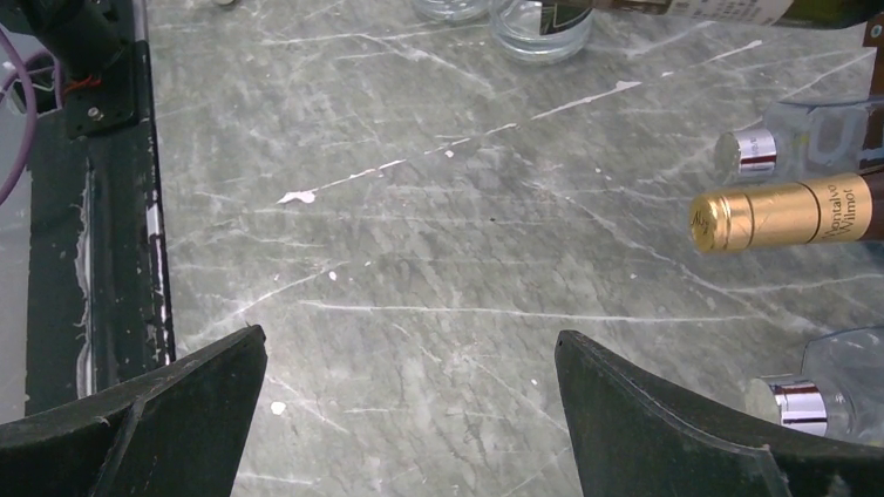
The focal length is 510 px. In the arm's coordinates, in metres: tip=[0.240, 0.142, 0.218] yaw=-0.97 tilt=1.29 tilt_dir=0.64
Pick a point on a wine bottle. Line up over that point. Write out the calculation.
Wine bottle: at (847, 208)
Where the gripper would land: (458, 433)
Error right in the image ≈ 0.174 m
Error up in the image ≈ 0.070 m
Image right, in the arm's axes = (cos(yaw), sin(yaw)) = (cos(-0.97), sin(-0.97)) = (0.565, -0.825)
Image up, in the arm's axes = (-sin(yaw), cos(yaw)) = (0.825, 0.565)
Move = error right × image right + error up × image up = 0.174 × (0.565, -0.825) + 0.070 × (0.825, 0.565) = (0.156, -0.104) m
Target = tip + move = (0.240, 0.142) + (0.156, -0.104) = (0.396, 0.038) m
Length of the move = √(0.156² + (-0.104)²) = 0.187 m
Already lined up (within 0.02 m)? 0.187 ≥ 0.02, so no
